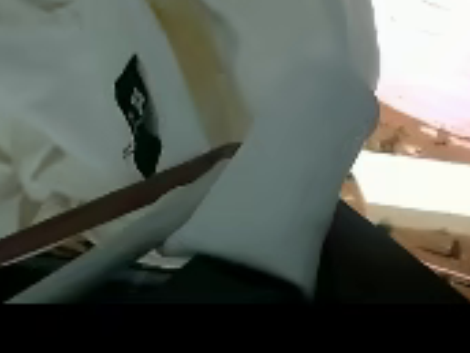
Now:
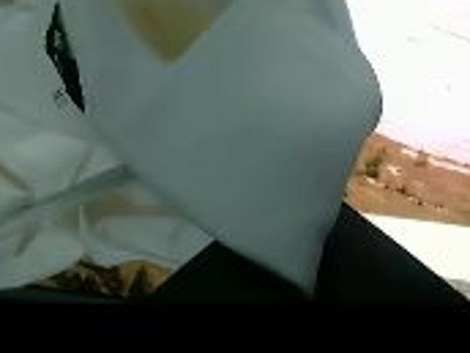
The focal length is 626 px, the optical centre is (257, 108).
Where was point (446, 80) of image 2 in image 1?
out of view
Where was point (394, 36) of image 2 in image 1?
[416, 2]
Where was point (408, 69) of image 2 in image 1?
[430, 39]
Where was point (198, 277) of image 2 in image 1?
on the gripper
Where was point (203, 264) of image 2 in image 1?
on the gripper
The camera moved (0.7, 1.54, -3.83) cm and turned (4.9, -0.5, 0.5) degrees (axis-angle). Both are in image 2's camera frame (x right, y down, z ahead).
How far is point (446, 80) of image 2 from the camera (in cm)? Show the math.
Match in image 1: out of view, so can't triangulate
Estimated depth ~ 42.5 cm
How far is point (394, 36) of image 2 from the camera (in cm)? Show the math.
Match in image 1: (416, 2)
Lens distortion: small
Without the rotation = (416, 2) rotated by (-4.9, 0.5, -0.5) degrees = (419, 55)
Disparity in x = 419 - 394 = 25 px
Pixels from centre = 419 - 257 = 162 px
Depth = (focal length * move right - pixels from centre * move ahead) / disparity = (626 * 0.7 - 162 * (-3.83)) / 25 = (438.2 - (-620.46)) / 25 = 1058.66 / 25 = 42.3 cm
